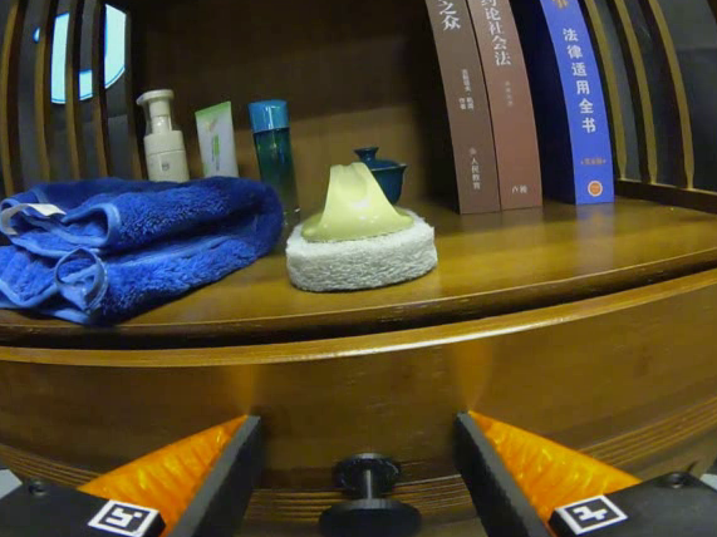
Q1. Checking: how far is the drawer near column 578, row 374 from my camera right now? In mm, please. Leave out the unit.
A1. 128

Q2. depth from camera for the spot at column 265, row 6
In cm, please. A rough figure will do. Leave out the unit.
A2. 41

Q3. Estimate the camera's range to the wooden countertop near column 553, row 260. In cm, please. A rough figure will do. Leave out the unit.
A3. 18

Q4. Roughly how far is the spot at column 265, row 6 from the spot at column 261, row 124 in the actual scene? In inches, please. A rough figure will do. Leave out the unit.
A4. 9

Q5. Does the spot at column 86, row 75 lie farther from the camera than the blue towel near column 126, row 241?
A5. yep

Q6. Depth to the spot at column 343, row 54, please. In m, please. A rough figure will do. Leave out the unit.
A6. 0.43

